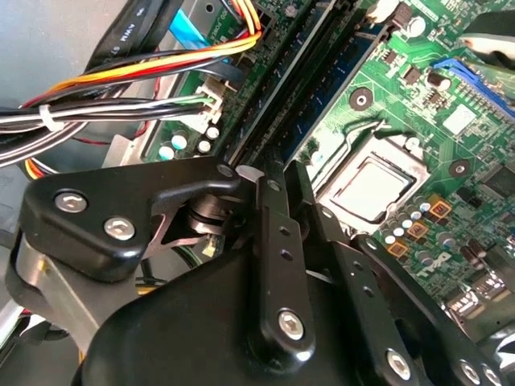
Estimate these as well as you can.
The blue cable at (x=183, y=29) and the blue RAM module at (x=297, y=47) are 4 cm apart.
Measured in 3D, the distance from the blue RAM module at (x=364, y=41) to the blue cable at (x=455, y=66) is 5 cm.
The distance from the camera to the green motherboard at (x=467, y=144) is 17 cm.
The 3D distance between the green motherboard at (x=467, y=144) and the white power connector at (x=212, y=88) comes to 14 cm.
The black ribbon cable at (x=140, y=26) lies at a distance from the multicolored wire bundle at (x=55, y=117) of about 4 cm.
